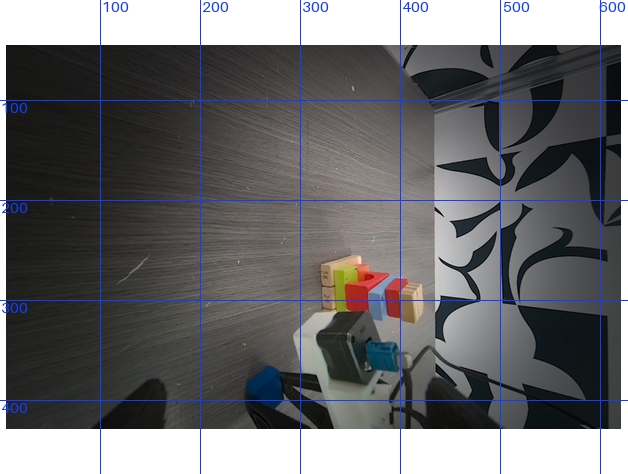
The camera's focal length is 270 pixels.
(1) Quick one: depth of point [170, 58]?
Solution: 19.1 cm.
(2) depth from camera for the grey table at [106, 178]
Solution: 15.7 cm.
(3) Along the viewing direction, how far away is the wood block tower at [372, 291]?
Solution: 29.0 cm.
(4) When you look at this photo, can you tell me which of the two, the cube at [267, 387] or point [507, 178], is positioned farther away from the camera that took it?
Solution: Point [507, 178].
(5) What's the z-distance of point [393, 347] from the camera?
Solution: 15.3 cm.
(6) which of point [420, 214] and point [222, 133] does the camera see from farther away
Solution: Point [420, 214].
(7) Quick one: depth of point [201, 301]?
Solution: 20.4 cm.
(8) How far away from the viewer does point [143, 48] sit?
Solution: 17.5 cm.
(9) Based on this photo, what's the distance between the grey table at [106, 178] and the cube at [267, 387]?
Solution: 20.0 cm.
